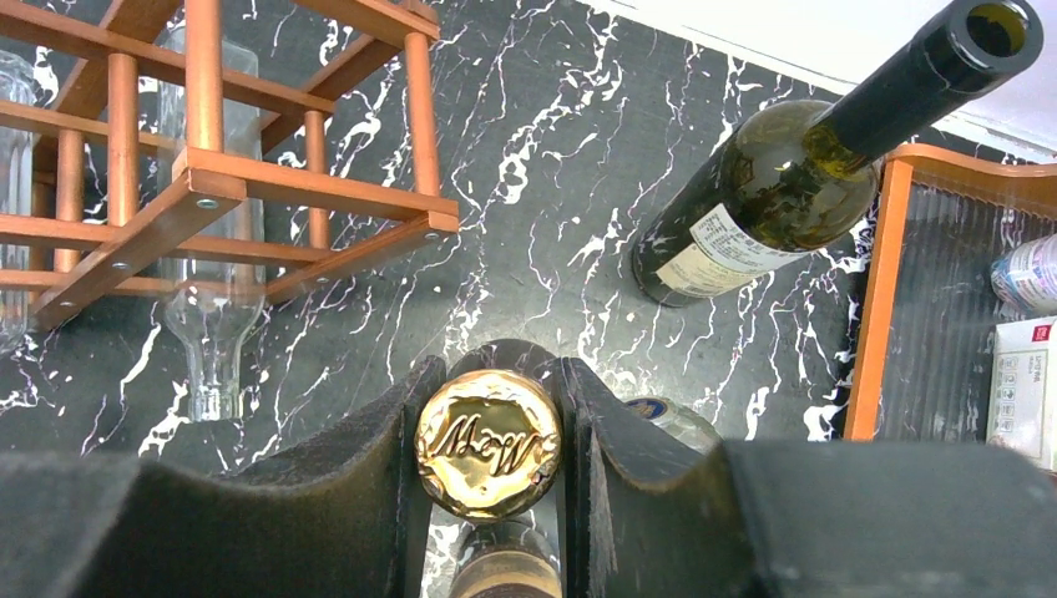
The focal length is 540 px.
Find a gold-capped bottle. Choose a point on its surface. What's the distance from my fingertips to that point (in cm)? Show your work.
Where the fingertips would meet: at (500, 368), depth ≈ 14.9 cm
Gold-capped bottle: at (490, 426), depth ≈ 10.2 cm
Ahead = object depth − fingertip depth = 10.2 − 14.9 = -4.7 cm
Right of the fingertips ≈ 0.0 cm
Down from the fingertips ≈ 0.5 cm
Straight-line distance = √(ahead² + right² + down²) = √((-4.7)² + 0.0² + 0.5²) = 4.7 cm
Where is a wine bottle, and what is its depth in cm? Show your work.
Position in the image: (779, 192)
Edge pixels: (809, 100), (869, 205)
Size in the image = √((869 − 809)² + (205 − 100)²) = 121 px
Real size ≈ 5.5 cm
Distance from the camera = focal length × real size ÷ size in the image = 540 × 5.5 ÷ 121 = 24.5 cm
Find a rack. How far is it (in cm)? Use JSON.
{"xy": [218, 180], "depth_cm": 19.9}
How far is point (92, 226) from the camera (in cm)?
25.2
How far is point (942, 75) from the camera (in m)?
0.17
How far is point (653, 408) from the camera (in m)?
0.28
